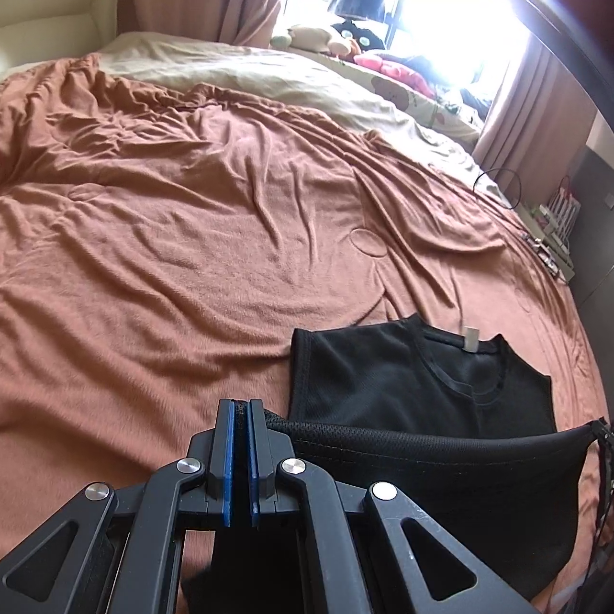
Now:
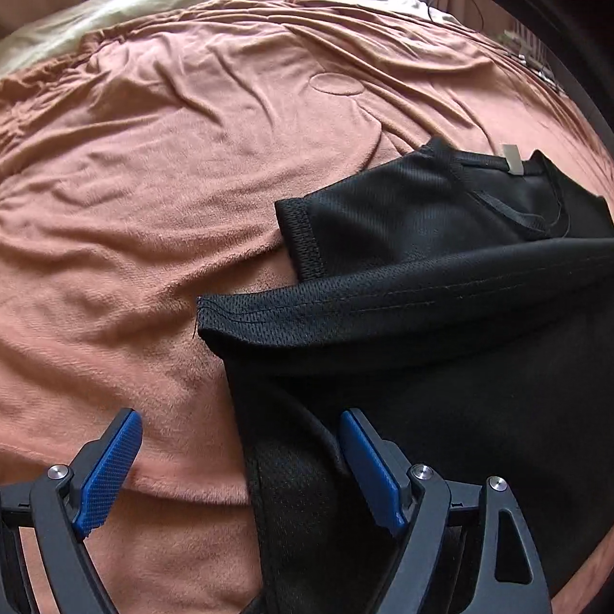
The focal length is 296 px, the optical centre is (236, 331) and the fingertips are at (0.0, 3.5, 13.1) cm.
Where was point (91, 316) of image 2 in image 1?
[148, 346]
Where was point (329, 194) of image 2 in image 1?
[328, 336]
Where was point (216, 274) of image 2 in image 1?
[244, 359]
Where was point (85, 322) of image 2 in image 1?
[143, 348]
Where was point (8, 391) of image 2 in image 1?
[52, 364]
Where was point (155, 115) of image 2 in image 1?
[232, 209]
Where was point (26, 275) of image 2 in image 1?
[95, 285]
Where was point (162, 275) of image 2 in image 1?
[208, 344]
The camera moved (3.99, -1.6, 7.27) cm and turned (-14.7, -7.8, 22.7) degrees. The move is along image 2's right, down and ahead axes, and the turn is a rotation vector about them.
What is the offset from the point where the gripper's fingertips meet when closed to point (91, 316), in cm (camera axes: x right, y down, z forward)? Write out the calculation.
Match in image 1: (148, 346)
Lens distortion: too large to triangulate
Estimated depth ≈ 14.4 cm
Right of the camera ≈ -7.8 cm
Down from the camera ≈ -0.8 cm
Offset = (right, down, depth) − fingertips = (-7.8, -0.8, 14.4) − (0.0, 3.5, 13.1) = (-7.8, -4.3, 1.3) cm
Is that point where the fingertips would close? no
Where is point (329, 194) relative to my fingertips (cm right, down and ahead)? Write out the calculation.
Match in image 1: (328, 336)
Lens distortion: too large to triangulate
Estimated depth ≈ 13.7 cm
Right of the camera ≈ 4.9 cm
Down from the camera ≈ -7.2 cm
Offset = (right, down, depth) − fingertips = (4.9, -7.2, 13.7) − (0.0, 3.5, 13.1) = (4.9, -10.7, 0.6) cm
Is that point where the fingertips would close? no
